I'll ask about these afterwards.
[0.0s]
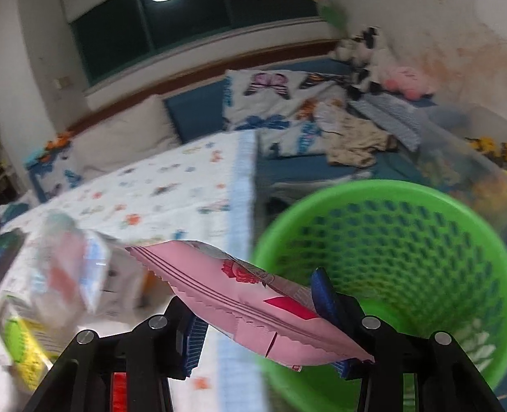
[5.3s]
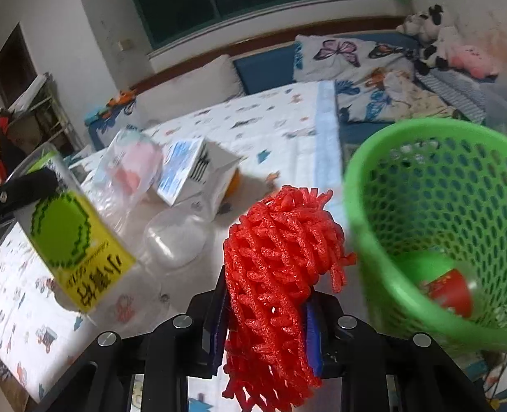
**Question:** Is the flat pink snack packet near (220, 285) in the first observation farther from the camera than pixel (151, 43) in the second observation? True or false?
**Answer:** false

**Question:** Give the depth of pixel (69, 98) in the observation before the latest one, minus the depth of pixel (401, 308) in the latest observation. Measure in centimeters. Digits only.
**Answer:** 136.8

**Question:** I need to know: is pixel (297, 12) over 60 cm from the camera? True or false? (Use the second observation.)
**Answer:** true

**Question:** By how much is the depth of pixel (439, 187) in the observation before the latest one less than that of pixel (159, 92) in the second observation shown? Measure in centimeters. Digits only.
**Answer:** 64.5

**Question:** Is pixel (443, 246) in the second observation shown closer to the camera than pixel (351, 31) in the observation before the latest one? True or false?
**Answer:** true

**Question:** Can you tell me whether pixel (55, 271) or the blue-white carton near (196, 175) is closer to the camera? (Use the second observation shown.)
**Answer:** pixel (55, 271)

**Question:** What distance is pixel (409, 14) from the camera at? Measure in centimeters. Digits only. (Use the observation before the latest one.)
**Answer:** 69.3

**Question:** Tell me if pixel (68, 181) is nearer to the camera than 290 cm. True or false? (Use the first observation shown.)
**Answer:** true

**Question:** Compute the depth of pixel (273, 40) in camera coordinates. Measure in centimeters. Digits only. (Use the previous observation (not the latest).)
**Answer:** 163.7

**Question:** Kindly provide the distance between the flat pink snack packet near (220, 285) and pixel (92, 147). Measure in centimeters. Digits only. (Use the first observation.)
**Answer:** 140.4

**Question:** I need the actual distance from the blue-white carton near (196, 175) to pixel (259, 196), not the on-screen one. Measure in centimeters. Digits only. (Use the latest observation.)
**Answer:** 7.8

